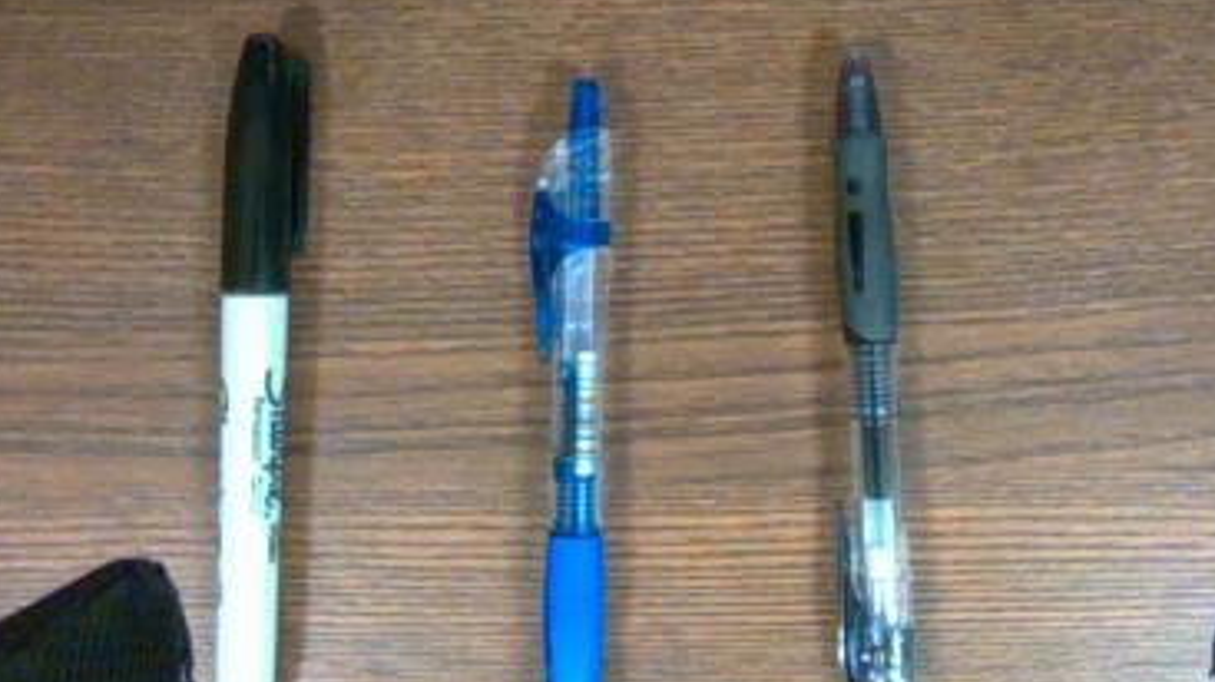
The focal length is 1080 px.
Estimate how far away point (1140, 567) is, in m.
0.22
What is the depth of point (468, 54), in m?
0.22
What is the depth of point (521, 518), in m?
0.22
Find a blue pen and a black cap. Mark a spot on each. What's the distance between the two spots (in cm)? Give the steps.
Blue pen: pixel (571, 216), depth ≈ 20.8 cm
Black cap: pixel (269, 100), depth ≈ 20.8 cm
Gap across the image ≈ 6.2 cm
Depth gap = 20.8 − 20.8 = 0.0 cm
Distance = √(gap across the image² + depth gap²) = √(6.2² + 0.0²) = 6.2 cm
